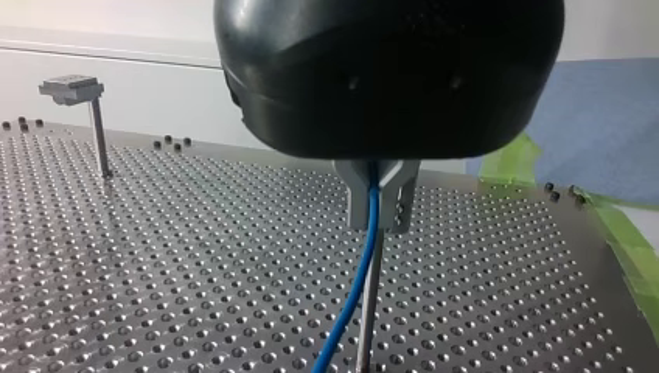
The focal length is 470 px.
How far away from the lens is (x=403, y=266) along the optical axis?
41.8 centimetres

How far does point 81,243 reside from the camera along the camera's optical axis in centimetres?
41.3

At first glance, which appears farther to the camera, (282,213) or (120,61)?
(120,61)

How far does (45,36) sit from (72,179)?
3.258 ft

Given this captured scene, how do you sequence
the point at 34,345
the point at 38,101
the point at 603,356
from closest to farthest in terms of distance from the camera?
the point at 34,345 < the point at 603,356 < the point at 38,101

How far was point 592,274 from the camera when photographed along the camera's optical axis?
422 millimetres

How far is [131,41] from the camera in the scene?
4.202 feet

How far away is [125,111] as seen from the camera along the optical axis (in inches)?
47.32

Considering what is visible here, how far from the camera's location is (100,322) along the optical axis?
0.324 m

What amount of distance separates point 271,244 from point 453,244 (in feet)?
0.570

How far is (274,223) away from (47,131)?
0.435 m

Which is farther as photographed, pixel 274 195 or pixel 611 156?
pixel 611 156

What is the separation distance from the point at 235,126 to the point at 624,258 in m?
0.910

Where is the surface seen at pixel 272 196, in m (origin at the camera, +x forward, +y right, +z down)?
(0.530, -0.070, -0.005)

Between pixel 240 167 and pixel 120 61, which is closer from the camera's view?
pixel 240 167

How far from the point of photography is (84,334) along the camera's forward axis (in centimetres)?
31.0

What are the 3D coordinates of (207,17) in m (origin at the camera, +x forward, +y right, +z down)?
(1.314, -0.353, -0.509)

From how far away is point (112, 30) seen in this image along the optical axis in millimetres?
1395

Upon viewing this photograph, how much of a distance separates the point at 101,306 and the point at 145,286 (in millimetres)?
34

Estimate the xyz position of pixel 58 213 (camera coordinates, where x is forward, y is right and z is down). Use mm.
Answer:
(460, -269, 12)

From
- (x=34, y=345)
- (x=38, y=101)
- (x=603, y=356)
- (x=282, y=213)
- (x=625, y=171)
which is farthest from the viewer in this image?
(x=38, y=101)

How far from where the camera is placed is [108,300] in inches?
13.52

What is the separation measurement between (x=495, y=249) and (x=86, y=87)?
438 mm
